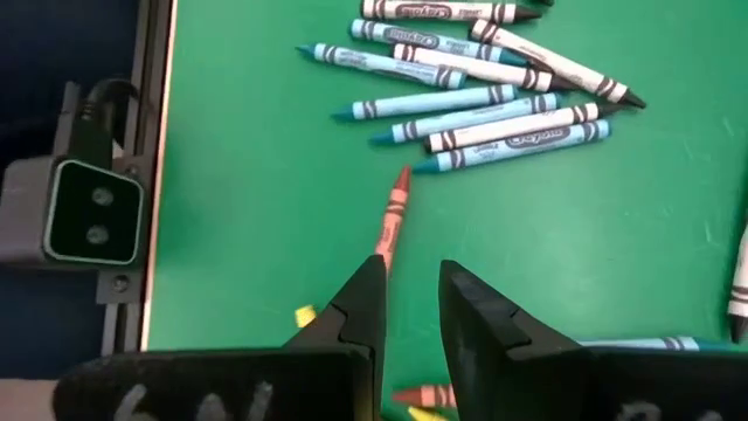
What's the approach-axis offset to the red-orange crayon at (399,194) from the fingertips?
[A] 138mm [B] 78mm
B

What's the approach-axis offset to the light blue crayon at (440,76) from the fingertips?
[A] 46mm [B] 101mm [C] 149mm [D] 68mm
B

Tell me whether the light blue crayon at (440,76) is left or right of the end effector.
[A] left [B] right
B

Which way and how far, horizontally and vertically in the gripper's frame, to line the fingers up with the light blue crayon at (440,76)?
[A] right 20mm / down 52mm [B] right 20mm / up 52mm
B

